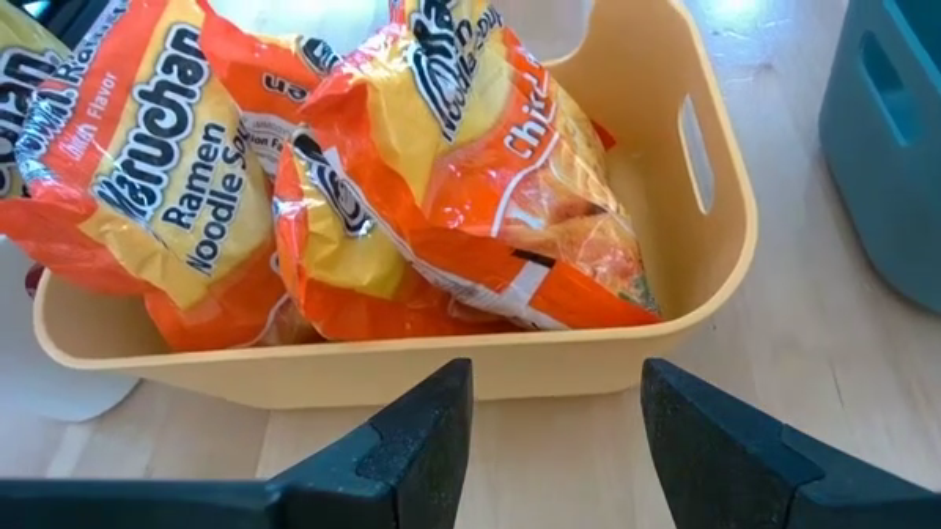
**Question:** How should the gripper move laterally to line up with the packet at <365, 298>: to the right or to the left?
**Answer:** left

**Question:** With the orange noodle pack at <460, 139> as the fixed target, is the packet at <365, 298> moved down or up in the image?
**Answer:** up

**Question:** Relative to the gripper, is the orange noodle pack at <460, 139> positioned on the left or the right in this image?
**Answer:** left

